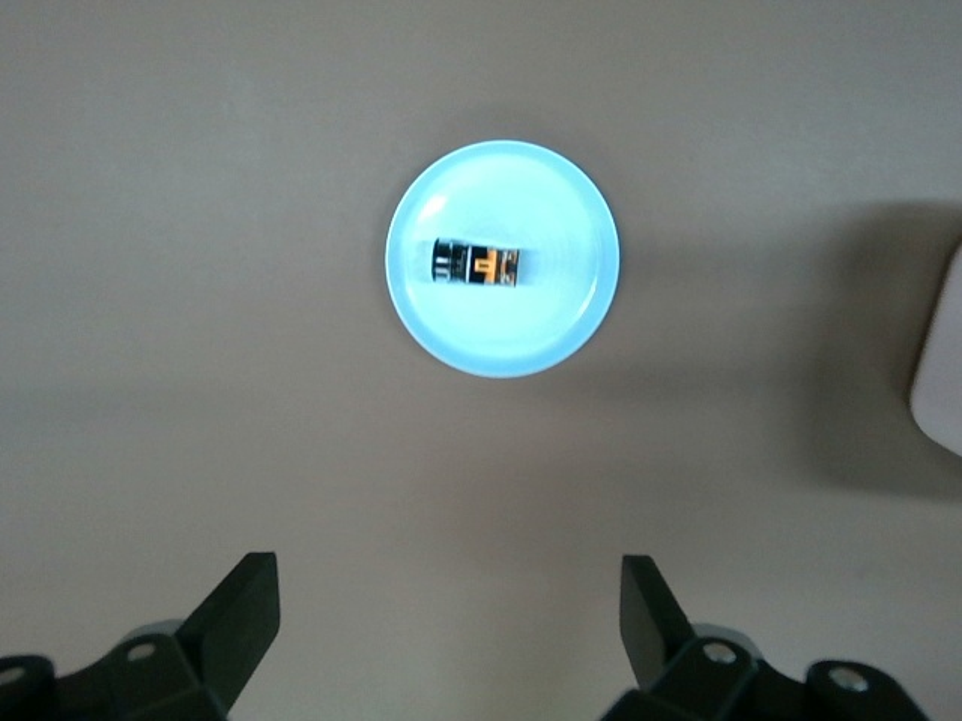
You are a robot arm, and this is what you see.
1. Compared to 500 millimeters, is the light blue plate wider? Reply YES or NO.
NO
